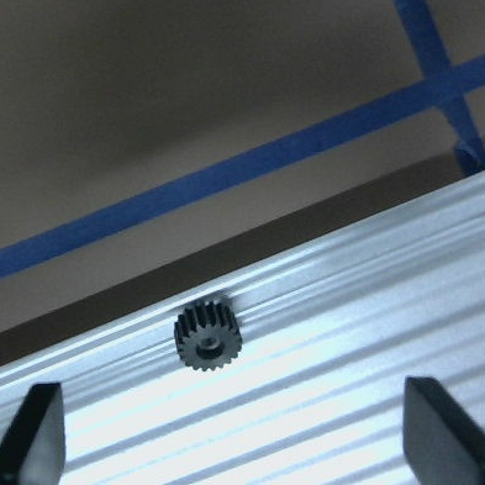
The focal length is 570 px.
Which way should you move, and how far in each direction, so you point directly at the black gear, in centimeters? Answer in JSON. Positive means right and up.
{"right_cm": -0.5, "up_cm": 0.6}

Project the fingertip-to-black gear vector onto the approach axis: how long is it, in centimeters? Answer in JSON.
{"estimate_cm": 2.8}

